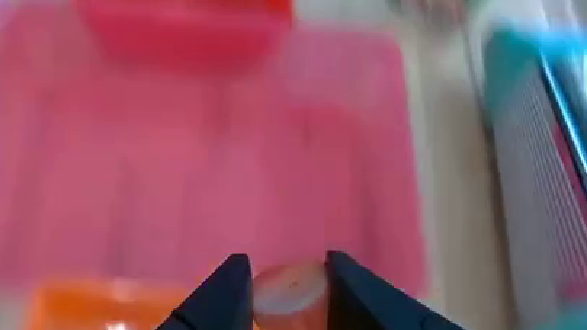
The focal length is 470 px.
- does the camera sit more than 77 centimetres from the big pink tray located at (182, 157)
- no
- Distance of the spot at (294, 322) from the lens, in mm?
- Looks like 95 millimetres.
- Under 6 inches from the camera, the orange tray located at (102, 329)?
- no
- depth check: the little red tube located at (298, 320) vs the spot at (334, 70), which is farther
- That would be the spot at (334, 70).
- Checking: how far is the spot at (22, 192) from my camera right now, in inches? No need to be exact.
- Around 11 inches.
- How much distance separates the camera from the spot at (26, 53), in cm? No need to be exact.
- About 29 centimetres from the camera.
